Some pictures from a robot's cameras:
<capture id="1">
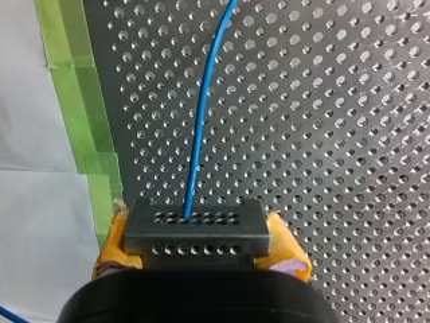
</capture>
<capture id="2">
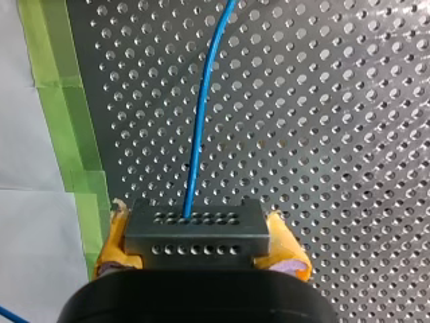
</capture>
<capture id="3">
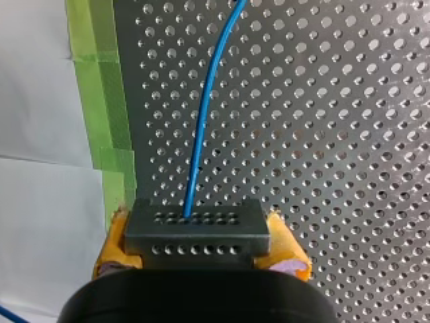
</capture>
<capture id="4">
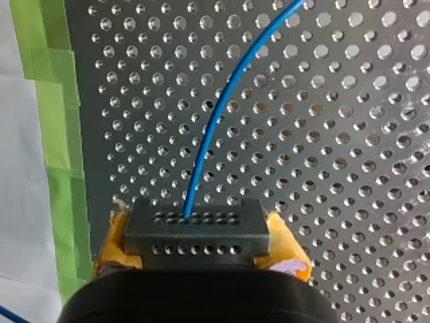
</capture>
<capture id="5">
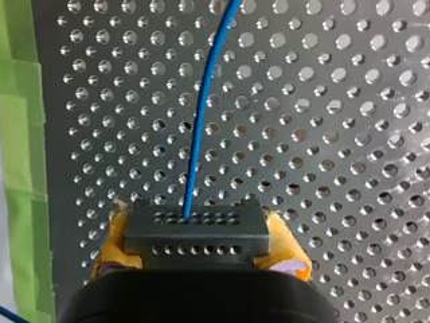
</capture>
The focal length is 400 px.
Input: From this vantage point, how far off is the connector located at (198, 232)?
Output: roughly 4.9 in
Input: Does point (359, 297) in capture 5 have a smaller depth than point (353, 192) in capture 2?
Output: yes
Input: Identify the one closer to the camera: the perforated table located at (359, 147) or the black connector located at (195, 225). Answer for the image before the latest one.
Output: the black connector
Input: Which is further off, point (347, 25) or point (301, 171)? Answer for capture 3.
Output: point (301, 171)
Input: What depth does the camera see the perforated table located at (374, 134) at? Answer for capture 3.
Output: roughly 15.1 in
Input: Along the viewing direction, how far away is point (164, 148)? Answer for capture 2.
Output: roughly 16.7 in
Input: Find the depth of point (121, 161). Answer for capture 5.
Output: roughly 12.3 in
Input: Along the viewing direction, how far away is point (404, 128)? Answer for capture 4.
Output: roughly 11.4 in
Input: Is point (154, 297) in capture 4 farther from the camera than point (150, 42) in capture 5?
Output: no
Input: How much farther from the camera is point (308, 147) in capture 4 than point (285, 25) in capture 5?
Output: 1.9 in
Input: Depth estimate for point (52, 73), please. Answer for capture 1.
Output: roughly 16.3 in
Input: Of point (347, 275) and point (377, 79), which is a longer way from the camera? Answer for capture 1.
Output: point (347, 275)
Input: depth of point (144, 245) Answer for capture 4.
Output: roughly 4.9 in
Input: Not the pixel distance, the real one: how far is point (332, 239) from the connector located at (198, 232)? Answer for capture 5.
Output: roughly 8.0 in
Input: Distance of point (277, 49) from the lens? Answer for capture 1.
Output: roughly 14.8 in
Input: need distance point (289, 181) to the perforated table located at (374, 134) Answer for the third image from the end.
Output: roughly 3.5 in
